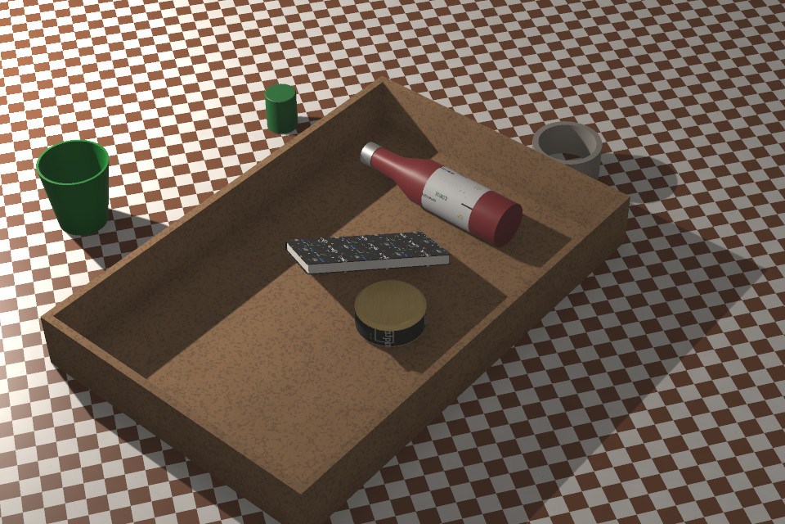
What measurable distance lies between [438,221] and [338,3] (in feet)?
1.743

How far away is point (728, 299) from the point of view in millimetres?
1831

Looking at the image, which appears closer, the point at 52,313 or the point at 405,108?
the point at 52,313

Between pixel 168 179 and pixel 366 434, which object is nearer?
pixel 366 434

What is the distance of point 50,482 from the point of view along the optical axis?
5.350 ft

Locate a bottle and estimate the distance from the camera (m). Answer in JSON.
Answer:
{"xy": [449, 195], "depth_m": 1.894}

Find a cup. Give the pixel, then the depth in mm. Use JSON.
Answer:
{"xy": [80, 198], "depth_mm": 1874}

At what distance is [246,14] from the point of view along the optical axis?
2296 millimetres

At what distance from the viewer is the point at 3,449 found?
1.665 metres

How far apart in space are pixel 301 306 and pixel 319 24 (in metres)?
0.611

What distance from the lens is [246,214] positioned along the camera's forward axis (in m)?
1.924

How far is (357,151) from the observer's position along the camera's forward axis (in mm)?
2044

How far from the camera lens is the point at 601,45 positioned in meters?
2.227

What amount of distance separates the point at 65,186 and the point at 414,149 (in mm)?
476

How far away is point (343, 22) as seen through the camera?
7.472 feet

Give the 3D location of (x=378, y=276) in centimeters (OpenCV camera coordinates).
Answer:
(-1.8, 1.8, 186.1)

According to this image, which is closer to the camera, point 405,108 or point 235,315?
point 235,315

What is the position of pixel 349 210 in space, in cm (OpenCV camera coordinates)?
(-5.6, -6.7, 195.4)

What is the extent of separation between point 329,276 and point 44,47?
0.664 m
